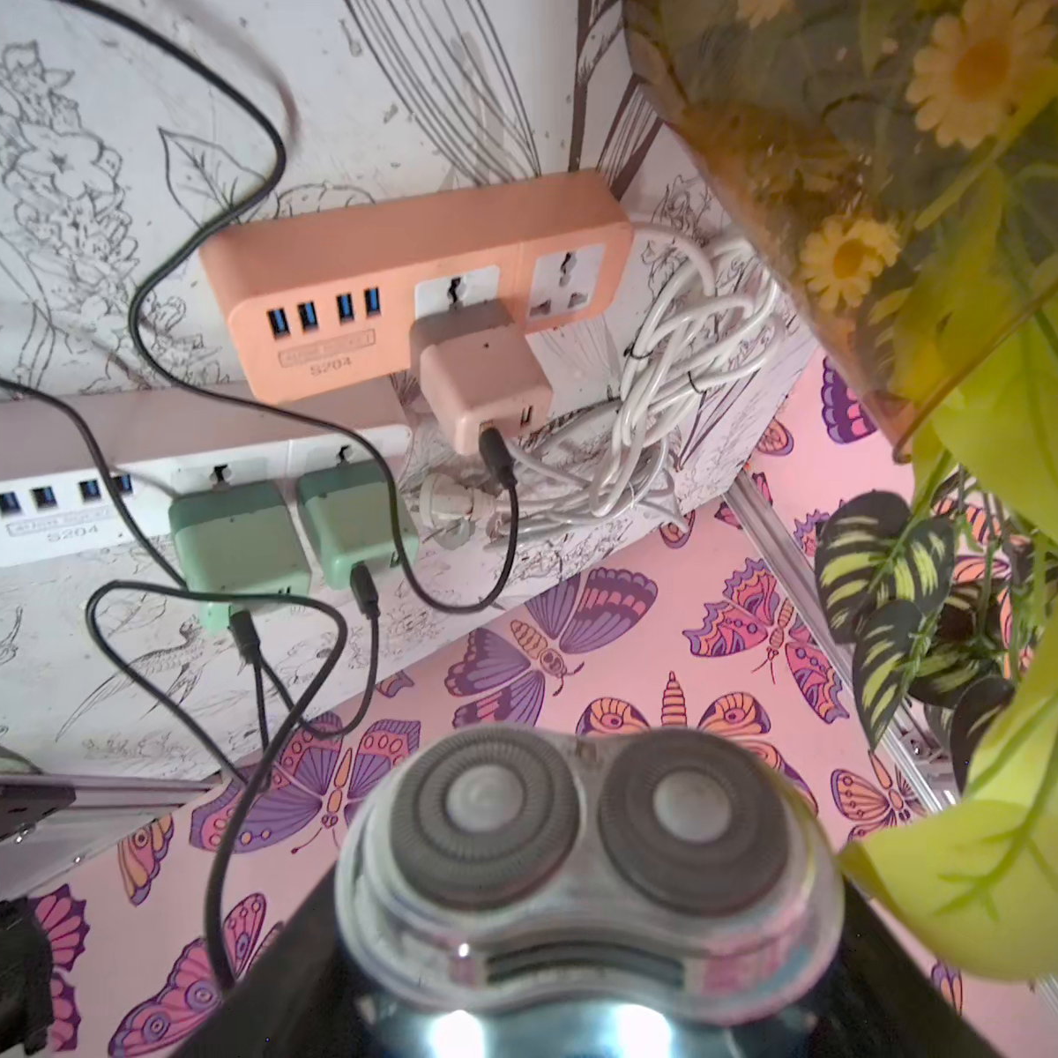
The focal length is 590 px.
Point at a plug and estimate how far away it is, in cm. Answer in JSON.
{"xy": [478, 368], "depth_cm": 22.1}
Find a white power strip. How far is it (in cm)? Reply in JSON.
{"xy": [26, 504], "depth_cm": 20.2}
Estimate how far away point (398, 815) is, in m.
0.067
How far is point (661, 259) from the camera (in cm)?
32.8
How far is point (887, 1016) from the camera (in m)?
0.056
